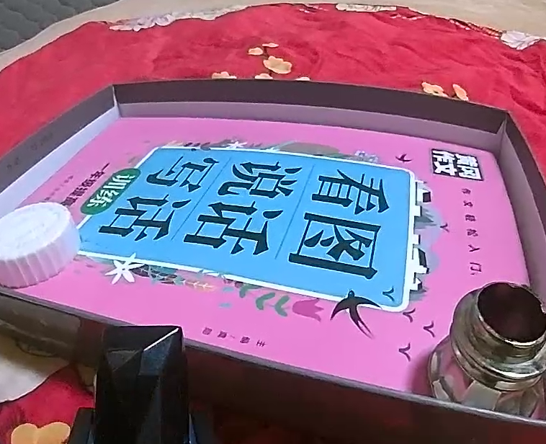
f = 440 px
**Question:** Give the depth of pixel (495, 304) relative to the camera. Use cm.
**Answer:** 12.2

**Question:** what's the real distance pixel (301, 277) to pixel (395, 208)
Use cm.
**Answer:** 7.2

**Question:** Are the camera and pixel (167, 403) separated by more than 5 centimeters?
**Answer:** Yes.

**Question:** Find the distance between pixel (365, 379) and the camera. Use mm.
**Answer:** 143

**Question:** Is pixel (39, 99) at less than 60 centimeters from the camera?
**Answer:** Yes.

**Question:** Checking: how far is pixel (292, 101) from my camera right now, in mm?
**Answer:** 309

